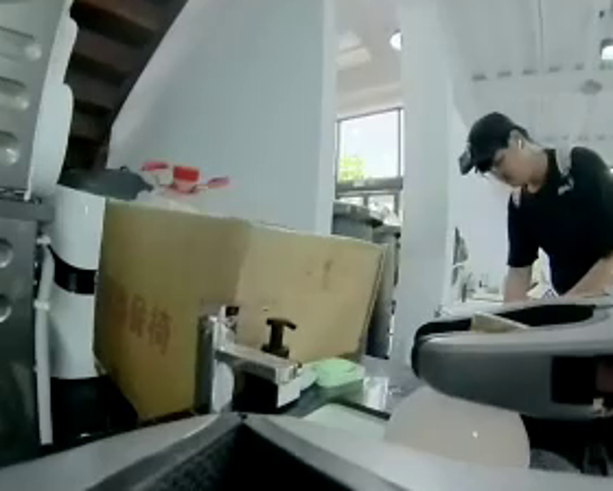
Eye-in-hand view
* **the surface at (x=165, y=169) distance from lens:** 0.740 m
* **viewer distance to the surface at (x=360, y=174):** 4.868 m
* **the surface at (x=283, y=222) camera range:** 1.131 m
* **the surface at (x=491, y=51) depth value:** 2.570 m
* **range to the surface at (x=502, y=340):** 0.124 m
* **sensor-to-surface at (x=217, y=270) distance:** 0.509 m
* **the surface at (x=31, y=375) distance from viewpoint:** 0.435 m
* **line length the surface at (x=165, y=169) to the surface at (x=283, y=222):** 0.482 m
